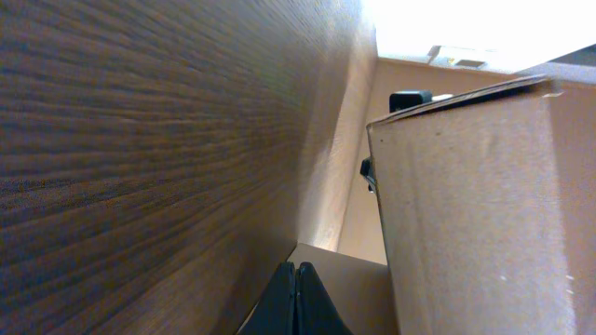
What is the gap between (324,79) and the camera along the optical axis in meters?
0.26

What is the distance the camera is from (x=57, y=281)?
0.06 meters

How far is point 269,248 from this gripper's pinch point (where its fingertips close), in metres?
0.11

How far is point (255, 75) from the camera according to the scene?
0.13 meters

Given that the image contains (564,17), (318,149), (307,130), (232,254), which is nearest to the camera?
(232,254)

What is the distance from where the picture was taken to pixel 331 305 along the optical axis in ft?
0.21

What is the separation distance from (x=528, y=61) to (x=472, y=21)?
0.30 meters

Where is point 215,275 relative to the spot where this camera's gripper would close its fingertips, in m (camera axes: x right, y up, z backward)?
(-0.036, -0.014, -0.038)

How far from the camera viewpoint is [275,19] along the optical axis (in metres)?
0.14

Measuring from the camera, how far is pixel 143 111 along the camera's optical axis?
2.93 inches

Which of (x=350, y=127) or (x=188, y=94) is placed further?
(x=350, y=127)

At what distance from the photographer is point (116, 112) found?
0.219 feet

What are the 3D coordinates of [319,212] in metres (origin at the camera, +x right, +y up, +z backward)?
(0.026, -0.057, -0.389)

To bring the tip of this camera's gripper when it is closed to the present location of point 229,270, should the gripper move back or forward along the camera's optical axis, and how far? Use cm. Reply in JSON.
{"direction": "forward", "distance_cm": 5.1}

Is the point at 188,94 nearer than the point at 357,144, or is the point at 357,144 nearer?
the point at 188,94

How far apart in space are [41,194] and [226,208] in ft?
0.25

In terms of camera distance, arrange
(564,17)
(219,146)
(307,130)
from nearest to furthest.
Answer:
(219,146) < (307,130) < (564,17)

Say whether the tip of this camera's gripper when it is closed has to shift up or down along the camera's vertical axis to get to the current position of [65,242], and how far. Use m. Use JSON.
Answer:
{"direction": "up", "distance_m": 0.019}

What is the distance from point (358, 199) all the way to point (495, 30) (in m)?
0.53

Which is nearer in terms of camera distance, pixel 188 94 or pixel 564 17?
pixel 188 94

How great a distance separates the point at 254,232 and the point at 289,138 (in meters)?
0.06

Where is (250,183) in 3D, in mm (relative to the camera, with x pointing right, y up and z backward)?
(-24, -8, -149)

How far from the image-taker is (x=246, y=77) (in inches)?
4.82

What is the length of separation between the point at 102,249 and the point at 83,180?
1.9cm

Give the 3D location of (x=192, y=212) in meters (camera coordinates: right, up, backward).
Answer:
(-0.037, -0.015, -0.104)

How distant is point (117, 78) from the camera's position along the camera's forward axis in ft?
0.21
